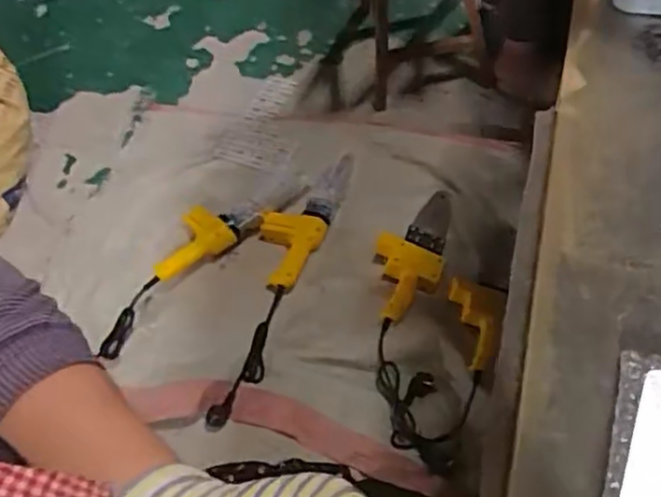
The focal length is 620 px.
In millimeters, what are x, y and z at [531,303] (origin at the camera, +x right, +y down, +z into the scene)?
(91, 25, 270)

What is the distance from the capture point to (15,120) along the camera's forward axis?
1422mm

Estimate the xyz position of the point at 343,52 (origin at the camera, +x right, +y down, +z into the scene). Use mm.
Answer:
(40, -458, 1474)

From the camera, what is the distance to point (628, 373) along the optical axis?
0.766ft

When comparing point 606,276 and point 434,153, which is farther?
point 434,153

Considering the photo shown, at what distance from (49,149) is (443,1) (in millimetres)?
953

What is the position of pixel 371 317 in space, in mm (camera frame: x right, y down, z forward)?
(81, 122, 1126)

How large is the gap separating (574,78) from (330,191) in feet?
3.172

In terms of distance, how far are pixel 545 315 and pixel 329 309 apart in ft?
2.992

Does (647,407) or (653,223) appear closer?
(647,407)

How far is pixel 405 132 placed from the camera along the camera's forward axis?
128.8 centimetres

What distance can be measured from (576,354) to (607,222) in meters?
0.069

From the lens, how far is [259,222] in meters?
1.251

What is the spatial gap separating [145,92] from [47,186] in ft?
0.966

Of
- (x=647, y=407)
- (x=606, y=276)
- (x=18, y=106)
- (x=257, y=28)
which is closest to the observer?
(x=647, y=407)

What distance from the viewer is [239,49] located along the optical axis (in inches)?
62.09

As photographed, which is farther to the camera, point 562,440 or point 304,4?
point 304,4

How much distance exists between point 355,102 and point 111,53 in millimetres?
618

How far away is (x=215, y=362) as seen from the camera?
1.203 meters

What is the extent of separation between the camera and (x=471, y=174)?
3.833ft

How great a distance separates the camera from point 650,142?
0.956ft

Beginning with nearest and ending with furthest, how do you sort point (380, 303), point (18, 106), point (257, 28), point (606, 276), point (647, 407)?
point (647, 407), point (606, 276), point (380, 303), point (18, 106), point (257, 28)

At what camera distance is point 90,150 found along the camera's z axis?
149.0 cm
